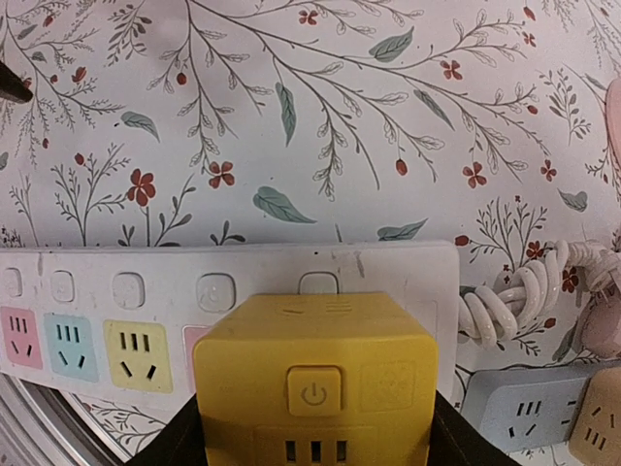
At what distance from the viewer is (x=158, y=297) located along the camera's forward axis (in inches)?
5.09

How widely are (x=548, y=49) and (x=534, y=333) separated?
187mm

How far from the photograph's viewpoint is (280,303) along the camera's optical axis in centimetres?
11.1

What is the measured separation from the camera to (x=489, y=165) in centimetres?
16.1

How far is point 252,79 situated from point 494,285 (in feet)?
0.560

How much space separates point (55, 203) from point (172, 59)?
0.366 ft

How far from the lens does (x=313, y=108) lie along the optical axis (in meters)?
0.161

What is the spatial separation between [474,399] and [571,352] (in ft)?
0.276

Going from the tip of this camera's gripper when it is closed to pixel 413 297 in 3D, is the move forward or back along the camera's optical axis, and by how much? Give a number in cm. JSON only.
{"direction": "forward", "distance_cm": 3.6}

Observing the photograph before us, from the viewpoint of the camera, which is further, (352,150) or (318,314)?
(352,150)

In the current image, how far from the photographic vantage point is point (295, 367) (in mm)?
69

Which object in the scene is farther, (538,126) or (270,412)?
(538,126)

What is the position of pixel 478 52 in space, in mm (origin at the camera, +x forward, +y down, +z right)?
(162, -107, 100)

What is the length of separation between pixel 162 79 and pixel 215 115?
0.141 ft

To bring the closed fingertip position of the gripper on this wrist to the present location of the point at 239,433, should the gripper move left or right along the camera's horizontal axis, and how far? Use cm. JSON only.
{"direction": "left", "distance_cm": 1.9}

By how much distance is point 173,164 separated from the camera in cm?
16.0

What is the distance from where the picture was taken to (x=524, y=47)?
163 mm

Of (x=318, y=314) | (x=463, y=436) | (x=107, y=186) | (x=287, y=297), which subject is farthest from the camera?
(x=107, y=186)

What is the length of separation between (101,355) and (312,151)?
145 millimetres

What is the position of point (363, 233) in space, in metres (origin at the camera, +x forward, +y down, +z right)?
(0.160, 0.001, 0.025)

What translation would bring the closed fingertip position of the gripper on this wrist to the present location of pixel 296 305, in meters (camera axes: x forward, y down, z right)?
(0.013, -0.029, -0.006)

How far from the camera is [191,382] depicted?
128 millimetres

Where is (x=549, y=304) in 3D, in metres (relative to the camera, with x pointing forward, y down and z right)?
(0.141, 0.038, 0.125)

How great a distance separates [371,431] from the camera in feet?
0.224

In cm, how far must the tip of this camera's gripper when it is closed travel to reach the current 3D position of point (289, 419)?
2.6

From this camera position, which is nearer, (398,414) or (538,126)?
(398,414)

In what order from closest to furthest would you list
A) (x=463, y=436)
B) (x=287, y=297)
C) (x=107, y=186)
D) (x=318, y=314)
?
(x=463, y=436) < (x=318, y=314) < (x=287, y=297) < (x=107, y=186)
